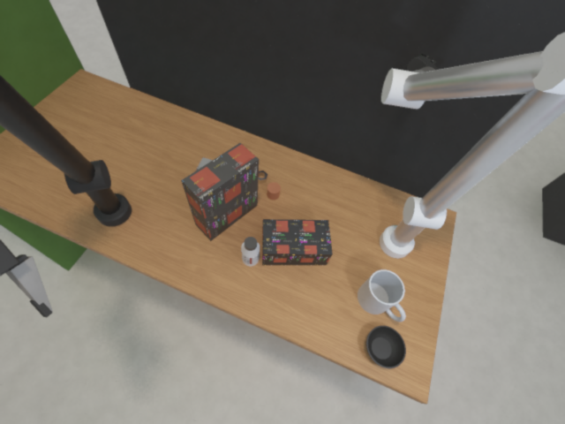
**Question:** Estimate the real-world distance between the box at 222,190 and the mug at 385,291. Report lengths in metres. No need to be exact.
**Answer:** 0.46

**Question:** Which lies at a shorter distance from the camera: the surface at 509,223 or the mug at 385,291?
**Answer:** mug at 385,291

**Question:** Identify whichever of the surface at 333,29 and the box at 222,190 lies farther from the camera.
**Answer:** surface at 333,29

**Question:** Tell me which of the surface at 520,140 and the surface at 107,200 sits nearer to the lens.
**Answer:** surface at 520,140

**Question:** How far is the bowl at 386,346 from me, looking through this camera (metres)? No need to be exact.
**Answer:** 0.72

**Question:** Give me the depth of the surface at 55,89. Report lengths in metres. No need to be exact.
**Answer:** 1.04

